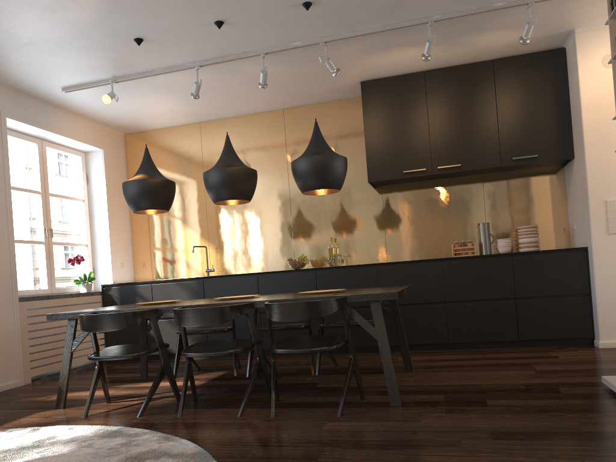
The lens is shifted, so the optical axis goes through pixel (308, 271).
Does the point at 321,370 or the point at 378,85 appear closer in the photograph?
the point at 321,370

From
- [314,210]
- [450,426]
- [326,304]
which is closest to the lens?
[450,426]

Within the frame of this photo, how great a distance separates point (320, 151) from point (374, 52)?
1671mm

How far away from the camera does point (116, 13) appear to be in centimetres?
381

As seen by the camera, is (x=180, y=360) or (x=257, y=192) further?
(x=257, y=192)

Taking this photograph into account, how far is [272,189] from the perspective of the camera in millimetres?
6269

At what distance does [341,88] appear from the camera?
5.70 metres

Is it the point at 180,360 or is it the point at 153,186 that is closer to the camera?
the point at 153,186

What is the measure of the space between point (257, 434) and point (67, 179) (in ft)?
171

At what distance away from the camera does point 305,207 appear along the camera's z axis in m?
6.17

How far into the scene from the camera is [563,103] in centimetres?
501

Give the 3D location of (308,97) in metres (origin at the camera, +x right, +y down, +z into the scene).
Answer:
(0.01, -1.93, 5.89)

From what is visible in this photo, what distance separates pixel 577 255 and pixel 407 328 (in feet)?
5.44

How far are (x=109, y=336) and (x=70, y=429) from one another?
306 centimetres

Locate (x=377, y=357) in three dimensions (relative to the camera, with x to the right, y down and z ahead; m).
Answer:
(0.66, 0.81, 5.03)

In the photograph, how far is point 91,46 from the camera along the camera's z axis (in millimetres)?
4286

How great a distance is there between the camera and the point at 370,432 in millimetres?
2679

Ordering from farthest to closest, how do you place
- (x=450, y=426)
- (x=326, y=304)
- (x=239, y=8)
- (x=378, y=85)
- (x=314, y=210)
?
(x=314, y=210) → (x=378, y=85) → (x=239, y=8) → (x=326, y=304) → (x=450, y=426)

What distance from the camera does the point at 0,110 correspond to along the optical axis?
4888mm

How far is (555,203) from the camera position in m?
5.47

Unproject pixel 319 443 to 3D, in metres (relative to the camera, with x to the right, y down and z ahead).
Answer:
(0.05, 0.83, 2.58)

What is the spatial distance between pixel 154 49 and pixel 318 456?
11.9 feet

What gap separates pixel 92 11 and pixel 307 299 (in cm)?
256
